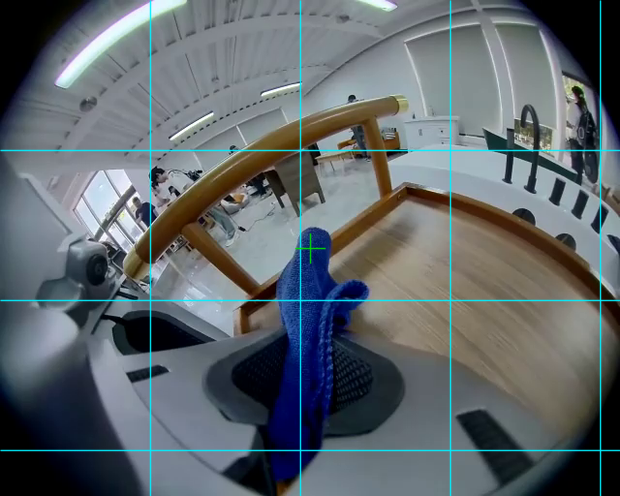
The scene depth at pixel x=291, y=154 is 12.5cm.
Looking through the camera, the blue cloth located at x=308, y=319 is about 9.1cm away.
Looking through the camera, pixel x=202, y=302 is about 148.6cm away.
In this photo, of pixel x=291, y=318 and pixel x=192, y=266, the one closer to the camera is pixel x=291, y=318.
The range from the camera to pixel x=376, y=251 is 14.7cm.
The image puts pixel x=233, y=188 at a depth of 11.9cm.
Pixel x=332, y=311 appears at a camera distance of 9.4cm.
